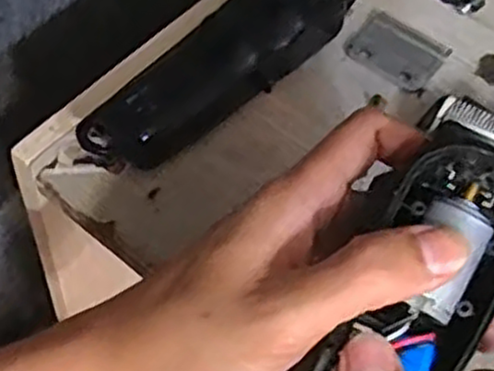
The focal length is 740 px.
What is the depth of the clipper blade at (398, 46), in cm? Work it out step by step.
Edges: (358, 29), (434, 74)
Real size ≈ 4.9 cm
Size in pixels = √((434 − 358)² + (74 − 29)²) = 88 px
Distance from the camera = focal length × real size / size in pixels = 740 × 4.9 / 88 = 41.2 cm
